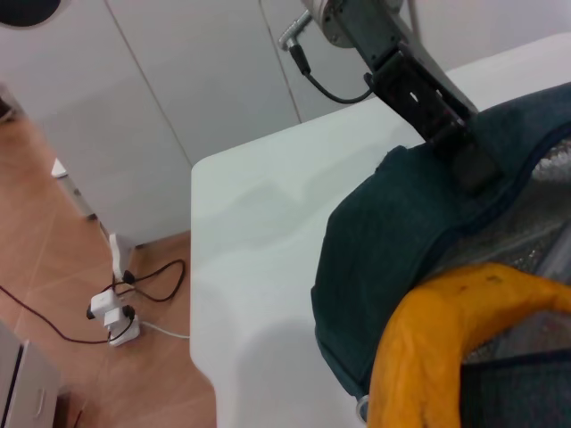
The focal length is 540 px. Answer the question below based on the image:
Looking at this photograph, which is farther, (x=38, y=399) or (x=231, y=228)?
(x=38, y=399)

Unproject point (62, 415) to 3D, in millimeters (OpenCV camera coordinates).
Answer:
(-620, 538, 1475)

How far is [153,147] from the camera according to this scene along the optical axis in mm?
1693

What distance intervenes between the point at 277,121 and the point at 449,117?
4.502ft

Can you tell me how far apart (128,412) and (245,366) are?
1.08m

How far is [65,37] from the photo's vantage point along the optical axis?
1.46 metres

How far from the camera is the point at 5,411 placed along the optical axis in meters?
1.26

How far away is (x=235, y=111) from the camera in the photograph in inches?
64.63

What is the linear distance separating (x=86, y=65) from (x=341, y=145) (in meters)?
1.06

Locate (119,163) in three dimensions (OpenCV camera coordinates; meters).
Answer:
(-0.544, -0.167, 1.722)

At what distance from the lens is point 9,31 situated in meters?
1.46

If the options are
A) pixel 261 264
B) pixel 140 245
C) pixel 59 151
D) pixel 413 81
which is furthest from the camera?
pixel 140 245

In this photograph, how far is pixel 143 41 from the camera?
1.49m

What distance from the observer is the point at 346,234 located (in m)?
0.33

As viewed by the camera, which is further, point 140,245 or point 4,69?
point 140,245

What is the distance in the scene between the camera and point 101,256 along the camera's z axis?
203.3cm

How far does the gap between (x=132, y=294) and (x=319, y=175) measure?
1269mm

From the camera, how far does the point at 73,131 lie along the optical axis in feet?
5.39

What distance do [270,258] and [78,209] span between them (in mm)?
1864

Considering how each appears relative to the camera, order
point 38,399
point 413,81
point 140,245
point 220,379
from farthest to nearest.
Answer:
point 140,245 → point 38,399 → point 220,379 → point 413,81

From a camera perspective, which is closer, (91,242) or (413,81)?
(413,81)

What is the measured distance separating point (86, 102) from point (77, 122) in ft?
0.25

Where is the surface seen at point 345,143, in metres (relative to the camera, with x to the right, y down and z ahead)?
(0.074, -0.100, 0.734)
